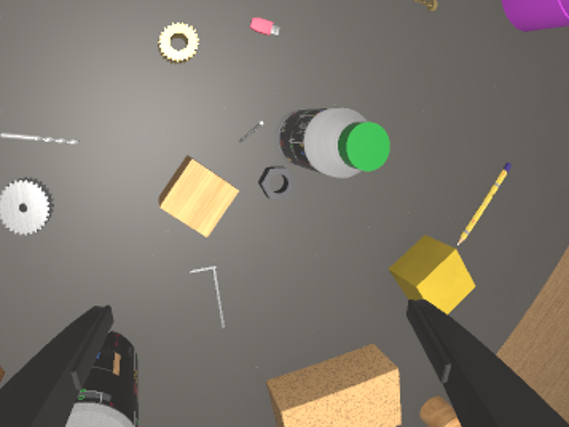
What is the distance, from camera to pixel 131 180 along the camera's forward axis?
1.139 ft

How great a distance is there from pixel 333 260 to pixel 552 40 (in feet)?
1.242

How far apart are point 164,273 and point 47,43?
21.7cm

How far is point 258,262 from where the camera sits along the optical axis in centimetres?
39.4

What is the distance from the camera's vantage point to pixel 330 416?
387 millimetres

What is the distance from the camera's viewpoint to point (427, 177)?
429mm

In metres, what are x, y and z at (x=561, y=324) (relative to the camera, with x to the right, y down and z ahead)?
(1.418, 0.538, 1.933)

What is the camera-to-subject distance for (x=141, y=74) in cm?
33.3

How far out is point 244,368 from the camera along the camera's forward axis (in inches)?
16.22

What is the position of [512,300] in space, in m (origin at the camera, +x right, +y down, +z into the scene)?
(0.286, 0.104, 0.504)

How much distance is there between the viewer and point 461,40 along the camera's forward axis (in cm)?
41.2

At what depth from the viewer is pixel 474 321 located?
1.607 feet

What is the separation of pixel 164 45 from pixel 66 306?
23.3 centimetres

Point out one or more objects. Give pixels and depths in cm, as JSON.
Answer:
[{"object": "cube", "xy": [196, 196], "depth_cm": 32.3}, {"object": "hex key", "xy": [217, 289], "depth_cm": 38.4}, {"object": "bottle", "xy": [332, 142], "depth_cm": 28.1}, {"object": "gear", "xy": [182, 35], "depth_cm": 32.4}, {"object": "nut", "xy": [282, 190], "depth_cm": 37.8}, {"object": "can", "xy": [105, 411], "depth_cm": 25.4}]
